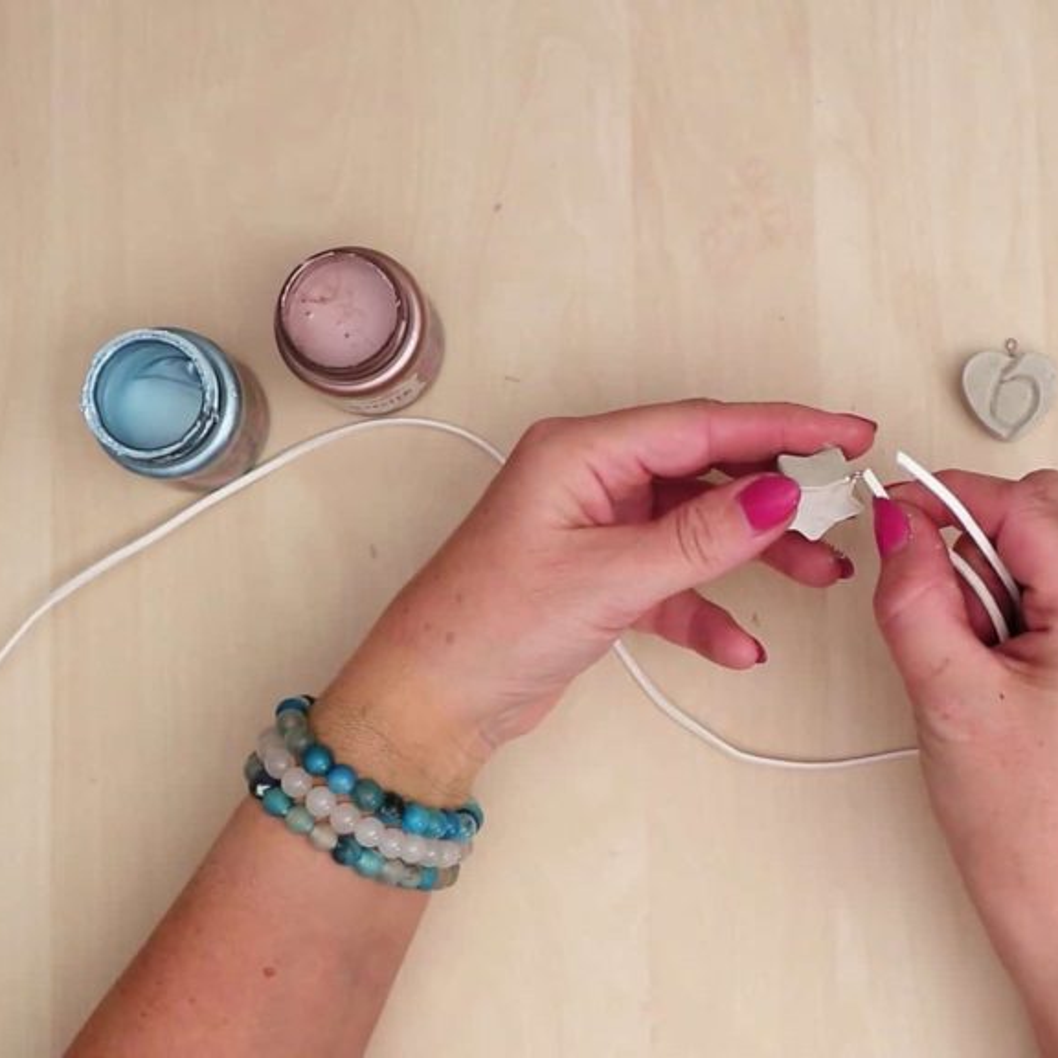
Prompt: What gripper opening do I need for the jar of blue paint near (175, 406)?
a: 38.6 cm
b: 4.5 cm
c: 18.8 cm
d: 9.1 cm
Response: b

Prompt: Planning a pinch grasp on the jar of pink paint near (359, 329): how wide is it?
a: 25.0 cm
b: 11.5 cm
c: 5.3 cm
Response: c

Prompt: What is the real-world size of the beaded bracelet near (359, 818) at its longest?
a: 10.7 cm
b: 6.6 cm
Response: b

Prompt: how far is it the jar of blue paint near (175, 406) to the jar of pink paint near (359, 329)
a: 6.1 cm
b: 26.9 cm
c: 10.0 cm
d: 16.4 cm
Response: a

